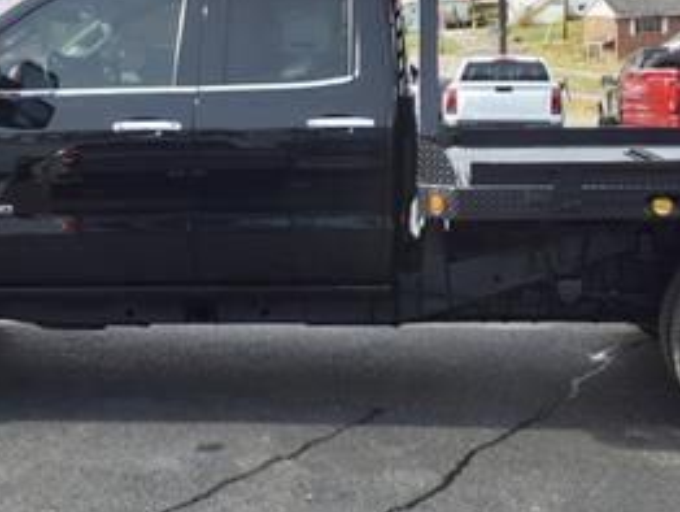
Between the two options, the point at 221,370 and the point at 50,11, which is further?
the point at 221,370

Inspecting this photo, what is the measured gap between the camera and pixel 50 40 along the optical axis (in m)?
5.00

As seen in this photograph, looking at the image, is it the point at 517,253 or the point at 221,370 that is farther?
the point at 221,370

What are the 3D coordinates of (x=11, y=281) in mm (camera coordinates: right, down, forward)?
(-1468, 109, 5110)

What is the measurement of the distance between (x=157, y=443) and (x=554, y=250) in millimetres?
1886

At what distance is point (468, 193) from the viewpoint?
4.60 metres

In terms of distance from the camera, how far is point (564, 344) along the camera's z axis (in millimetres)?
6358

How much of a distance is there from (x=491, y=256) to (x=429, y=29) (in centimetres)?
102

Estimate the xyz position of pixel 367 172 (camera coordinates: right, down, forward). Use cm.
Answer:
(12, -36, 488)

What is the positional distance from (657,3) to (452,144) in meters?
56.9

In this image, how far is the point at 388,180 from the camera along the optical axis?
4887 millimetres

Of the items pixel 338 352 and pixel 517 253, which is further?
pixel 338 352

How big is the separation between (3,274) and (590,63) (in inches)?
1954

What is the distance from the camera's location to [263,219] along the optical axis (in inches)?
194

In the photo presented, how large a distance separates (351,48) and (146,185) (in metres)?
1.08

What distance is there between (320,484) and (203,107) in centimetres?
167

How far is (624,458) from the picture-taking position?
4621 mm

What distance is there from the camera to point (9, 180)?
16.3ft

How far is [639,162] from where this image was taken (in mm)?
4747

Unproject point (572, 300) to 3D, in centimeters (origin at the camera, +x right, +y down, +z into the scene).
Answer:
(103, 19, 503)

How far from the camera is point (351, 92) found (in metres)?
4.87
